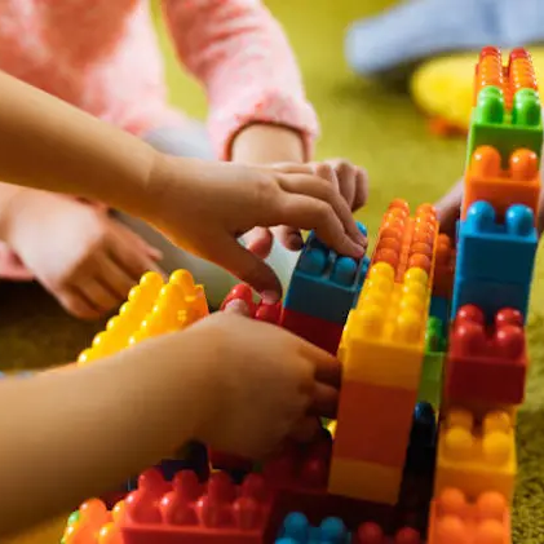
(1) What distance separates the orange block at (476, 454) from the blue block at (324, 282)?
Solution: 169 millimeters or so.
(2) What distance separates the red block at (485, 359) from the green block at (505, 123)?
Solution: 168 millimeters or so.
(3) Tell me how wide the blue block at (324, 282) is.
Solution: Around 49 millimeters across.
